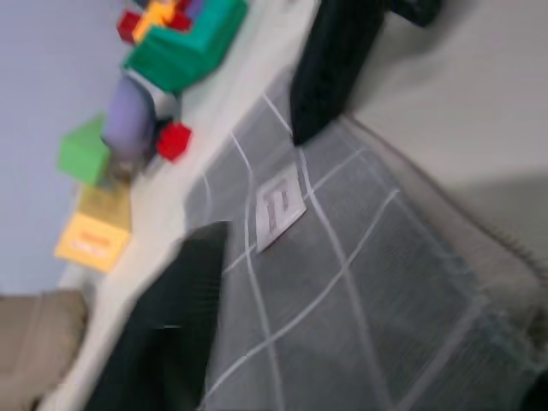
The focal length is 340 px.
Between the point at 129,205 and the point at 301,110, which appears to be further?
the point at 129,205

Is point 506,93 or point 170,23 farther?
point 170,23

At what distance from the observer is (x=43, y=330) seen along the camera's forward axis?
332mm

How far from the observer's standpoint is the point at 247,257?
0.159m

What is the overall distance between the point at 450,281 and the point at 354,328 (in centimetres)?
3.0

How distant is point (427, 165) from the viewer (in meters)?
0.118

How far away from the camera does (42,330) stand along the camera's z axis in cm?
33.2

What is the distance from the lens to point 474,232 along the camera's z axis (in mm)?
93

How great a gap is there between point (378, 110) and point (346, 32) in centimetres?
3.6

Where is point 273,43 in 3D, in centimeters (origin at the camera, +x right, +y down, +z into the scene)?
(0.1, -14.6, 29.8)

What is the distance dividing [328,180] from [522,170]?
0.067 m

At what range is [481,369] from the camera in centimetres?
7.2

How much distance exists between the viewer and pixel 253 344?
11.9cm

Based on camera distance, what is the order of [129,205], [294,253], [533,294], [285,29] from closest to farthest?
[533,294]
[294,253]
[285,29]
[129,205]

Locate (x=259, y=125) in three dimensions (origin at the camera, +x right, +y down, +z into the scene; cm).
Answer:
(-0.9, -5.4, 22.4)

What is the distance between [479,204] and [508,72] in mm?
50

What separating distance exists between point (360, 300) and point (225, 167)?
6.06 inches

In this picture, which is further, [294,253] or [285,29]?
[285,29]

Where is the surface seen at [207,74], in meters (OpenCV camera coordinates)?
(-0.080, -0.163, 0.413)

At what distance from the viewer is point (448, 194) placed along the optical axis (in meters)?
0.106

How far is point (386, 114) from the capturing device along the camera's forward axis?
147 mm

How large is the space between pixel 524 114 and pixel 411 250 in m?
0.056

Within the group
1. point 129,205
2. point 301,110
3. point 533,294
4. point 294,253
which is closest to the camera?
point 533,294
